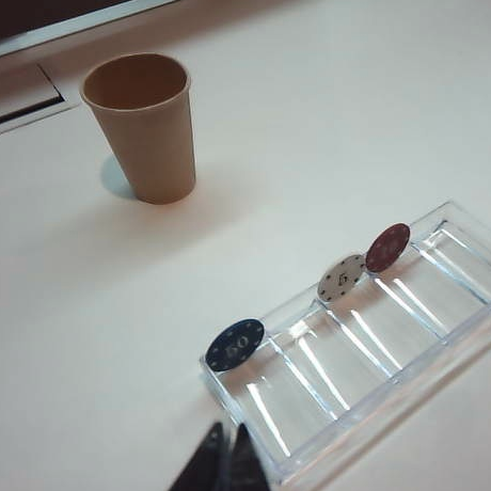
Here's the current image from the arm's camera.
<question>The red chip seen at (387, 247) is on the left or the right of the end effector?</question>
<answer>Aligning the TCP with the red chip seen at (387, 247) requires a shift to the right.</answer>
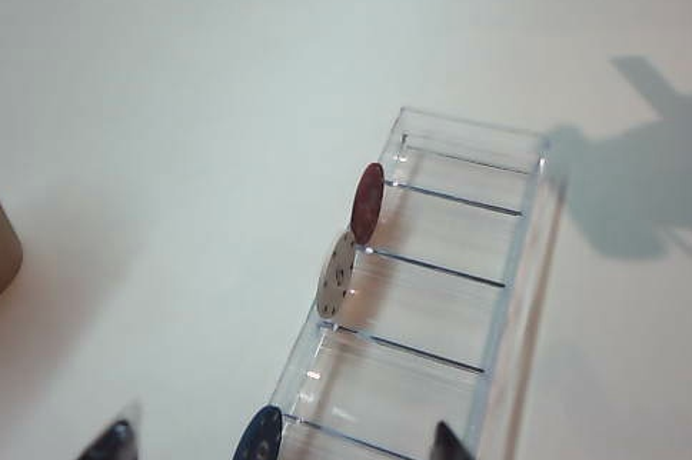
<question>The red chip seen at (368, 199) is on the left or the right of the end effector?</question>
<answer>Aligning the TCP with the red chip seen at (368, 199) requires a shift to the right.</answer>
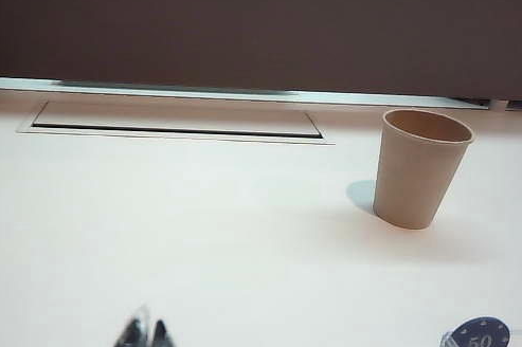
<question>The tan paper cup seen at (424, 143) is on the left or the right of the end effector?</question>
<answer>Aligning the TCP with the tan paper cup seen at (424, 143) requires a shift to the right.</answer>
